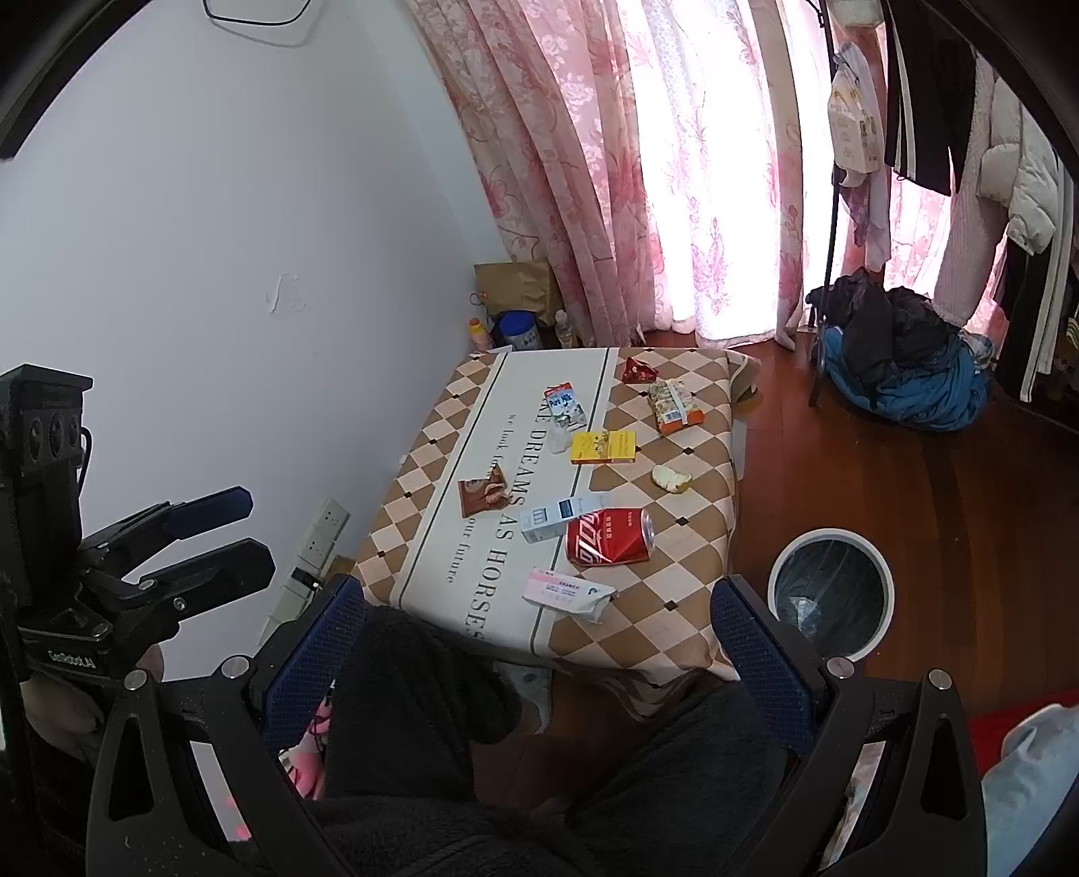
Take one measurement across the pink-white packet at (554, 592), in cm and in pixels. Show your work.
Physical size ~ 10.5 cm
Edges: (525, 585), (606, 605)
Size in pixels = sqrt((606 - 525)**2 + (605 - 585)**2) = 83 px
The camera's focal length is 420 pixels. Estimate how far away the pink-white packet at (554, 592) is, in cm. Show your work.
Depth = focal length * physical size / size in pixels = 420 * 10.5 / 83 = 53.1 cm
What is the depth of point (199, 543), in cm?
65.1
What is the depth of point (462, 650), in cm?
59.6
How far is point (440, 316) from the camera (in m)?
1.338
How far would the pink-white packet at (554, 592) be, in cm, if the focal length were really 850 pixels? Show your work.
Depth = focal length * physical size / size in pixels = 850 * 10.5 / 83 = 107.5 cm
